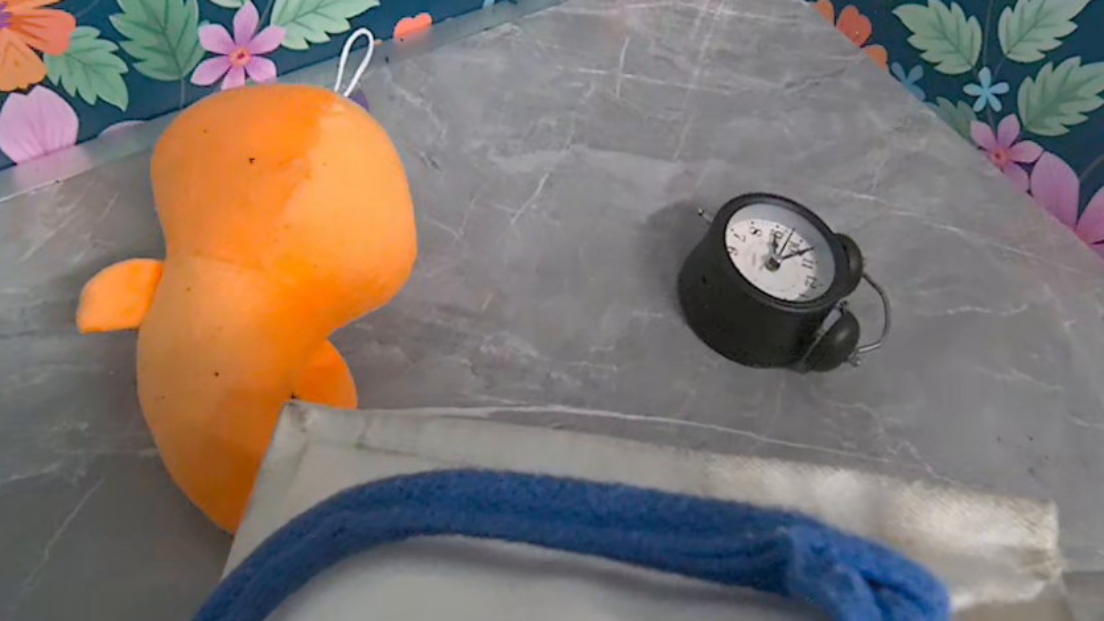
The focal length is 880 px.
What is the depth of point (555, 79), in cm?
61.0
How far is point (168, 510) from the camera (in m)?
0.394
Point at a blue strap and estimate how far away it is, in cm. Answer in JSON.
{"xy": [697, 538], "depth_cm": 11.2}
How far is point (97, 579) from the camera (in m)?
0.373
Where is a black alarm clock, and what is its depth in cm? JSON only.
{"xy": [769, 274], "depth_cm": 47.8}
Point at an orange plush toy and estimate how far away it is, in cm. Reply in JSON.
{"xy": [284, 197], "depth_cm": 38.5}
